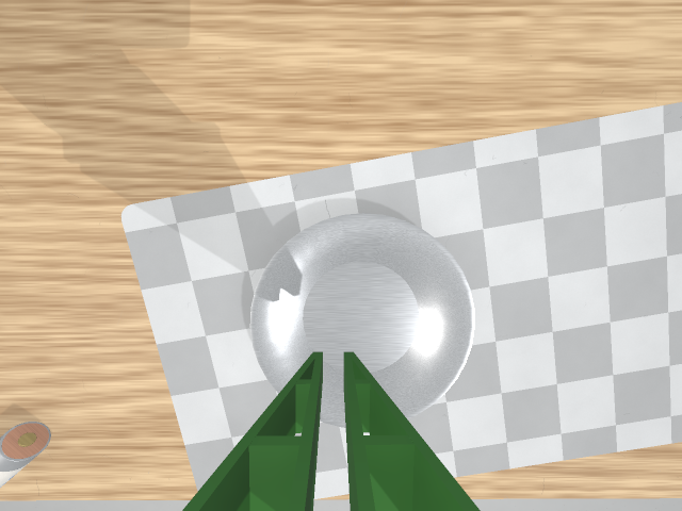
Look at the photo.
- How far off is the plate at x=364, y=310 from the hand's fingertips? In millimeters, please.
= 60
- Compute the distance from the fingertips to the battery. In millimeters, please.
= 235
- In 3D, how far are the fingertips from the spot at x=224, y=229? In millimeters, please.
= 116
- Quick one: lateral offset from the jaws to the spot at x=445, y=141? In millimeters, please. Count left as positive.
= -74
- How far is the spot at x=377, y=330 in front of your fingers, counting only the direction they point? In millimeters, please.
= 55
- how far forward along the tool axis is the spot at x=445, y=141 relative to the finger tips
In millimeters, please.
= 52
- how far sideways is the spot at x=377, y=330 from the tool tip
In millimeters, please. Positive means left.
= -31
